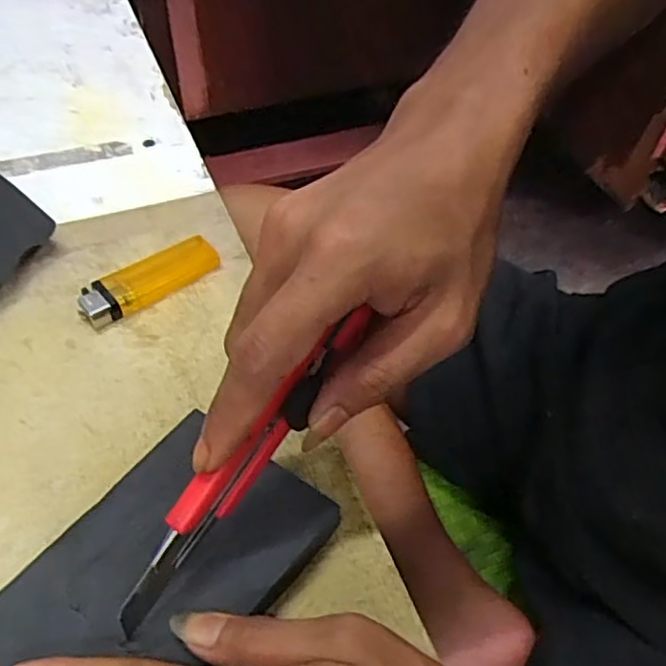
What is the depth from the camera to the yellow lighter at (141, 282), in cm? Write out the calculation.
Edge pixels: (79, 313), (217, 251)
Real size across the view ≈ 8.4 cm
Size in the image = √((217 - 79)² + (313 - 251)²) = 151 px
Focal length ≈ 630 px
Depth = focal length × real size / size in the image = 630 × 8.4 / 151 = 35.0 cm
